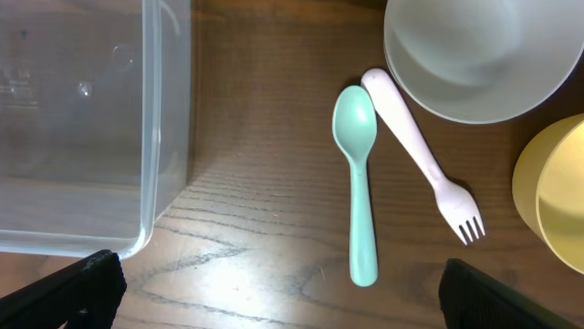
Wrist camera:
Input: How far away from the viewer does the point at (216,176) sit?
Output: Its depth is about 26.9 cm.
Input: What's the z-distance of the point at (298,315) from the camera?
Output: Roughly 28.7 cm.
Input: The point at (431,56): less than 20 cm from camera? Return a boolean.
Output: false
